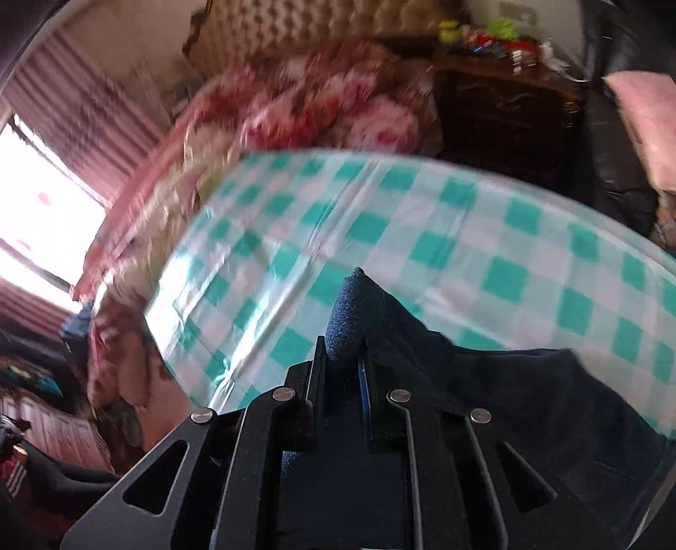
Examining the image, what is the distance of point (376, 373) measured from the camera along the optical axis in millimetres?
93

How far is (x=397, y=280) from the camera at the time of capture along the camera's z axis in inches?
13.92

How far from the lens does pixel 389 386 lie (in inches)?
3.38

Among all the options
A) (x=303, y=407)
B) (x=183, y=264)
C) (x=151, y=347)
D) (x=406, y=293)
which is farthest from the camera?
(x=151, y=347)

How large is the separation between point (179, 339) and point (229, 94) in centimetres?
132.6

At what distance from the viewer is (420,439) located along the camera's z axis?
58 millimetres

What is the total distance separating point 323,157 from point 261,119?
0.384 m

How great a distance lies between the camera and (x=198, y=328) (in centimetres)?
46.2

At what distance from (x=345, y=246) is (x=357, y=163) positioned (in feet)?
0.662

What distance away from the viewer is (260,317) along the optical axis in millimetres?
417

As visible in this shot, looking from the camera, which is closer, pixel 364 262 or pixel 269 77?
pixel 364 262

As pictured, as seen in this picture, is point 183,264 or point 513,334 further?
point 183,264

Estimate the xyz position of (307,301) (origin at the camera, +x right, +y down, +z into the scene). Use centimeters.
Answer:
(-5.0, 3.2, 39.3)

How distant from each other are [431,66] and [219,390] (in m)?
1.101

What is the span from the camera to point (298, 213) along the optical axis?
1.626 feet

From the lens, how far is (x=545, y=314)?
0.254 m

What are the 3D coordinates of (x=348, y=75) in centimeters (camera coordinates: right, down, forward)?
(3.0, -75.3, 74.7)

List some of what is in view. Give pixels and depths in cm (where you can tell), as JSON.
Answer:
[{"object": "bright window", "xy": [38, 203]}, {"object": "dark wooden nightstand", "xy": [499, 110], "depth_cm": 64.8}, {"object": "pants", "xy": [351, 313]}, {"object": "sheet", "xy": [380, 237], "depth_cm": 39.4}, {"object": "floral blanket", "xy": [317, 102], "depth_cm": 71.7}, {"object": "pink cushion", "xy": [642, 123]}]
